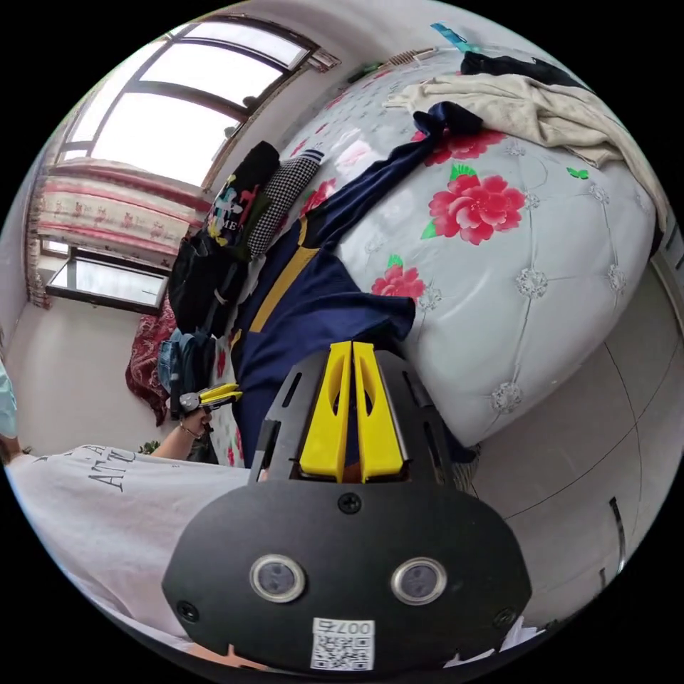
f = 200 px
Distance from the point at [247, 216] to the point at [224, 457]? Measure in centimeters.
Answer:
approx. 82.5 centimeters
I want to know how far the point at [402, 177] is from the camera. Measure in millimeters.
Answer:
approx. 245 millimeters
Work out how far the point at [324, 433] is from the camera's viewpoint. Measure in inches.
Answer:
approx. 2.7 inches
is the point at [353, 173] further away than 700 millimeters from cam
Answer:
no
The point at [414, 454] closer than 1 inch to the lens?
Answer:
no
